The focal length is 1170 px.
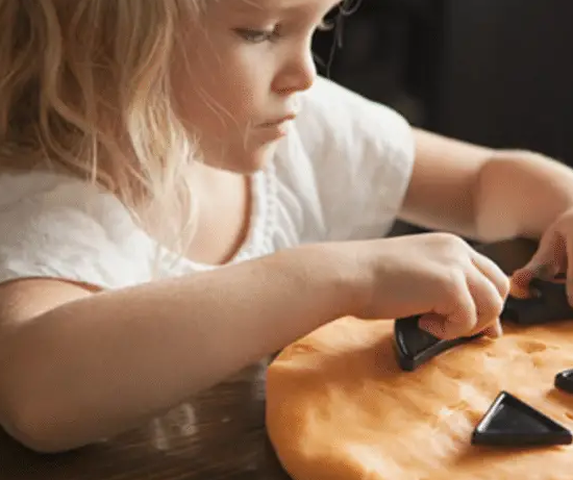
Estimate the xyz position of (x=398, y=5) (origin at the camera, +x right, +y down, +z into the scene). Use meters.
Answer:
(0.17, -0.36, 1.83)

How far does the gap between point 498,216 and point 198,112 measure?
0.31 m

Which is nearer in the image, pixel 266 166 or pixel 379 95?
pixel 266 166

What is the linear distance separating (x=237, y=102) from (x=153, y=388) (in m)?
0.26

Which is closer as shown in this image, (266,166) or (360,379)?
(360,379)

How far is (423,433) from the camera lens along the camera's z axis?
2.12 feet

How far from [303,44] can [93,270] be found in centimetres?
22

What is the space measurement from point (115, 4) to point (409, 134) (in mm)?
397

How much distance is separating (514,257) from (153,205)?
0.29 m

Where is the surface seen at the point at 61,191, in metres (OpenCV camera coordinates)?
(-0.16, -0.04, 0.86)

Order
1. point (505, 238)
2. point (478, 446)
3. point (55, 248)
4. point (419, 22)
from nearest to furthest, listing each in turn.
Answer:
point (478, 446), point (55, 248), point (505, 238), point (419, 22)

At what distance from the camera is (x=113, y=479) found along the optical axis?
64cm

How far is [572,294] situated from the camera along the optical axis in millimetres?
801

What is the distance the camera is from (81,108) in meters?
0.89

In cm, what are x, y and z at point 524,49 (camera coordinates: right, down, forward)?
(39, -31, 191)

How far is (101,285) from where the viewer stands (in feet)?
2.68

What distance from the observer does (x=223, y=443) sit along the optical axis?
2.20 feet

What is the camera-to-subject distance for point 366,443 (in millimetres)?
637

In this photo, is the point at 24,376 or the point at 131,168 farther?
the point at 131,168

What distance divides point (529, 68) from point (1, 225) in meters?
1.28

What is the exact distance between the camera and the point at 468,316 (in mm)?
731

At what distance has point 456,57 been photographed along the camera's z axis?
1842 millimetres

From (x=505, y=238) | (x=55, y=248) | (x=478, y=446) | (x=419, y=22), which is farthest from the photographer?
(x=419, y=22)
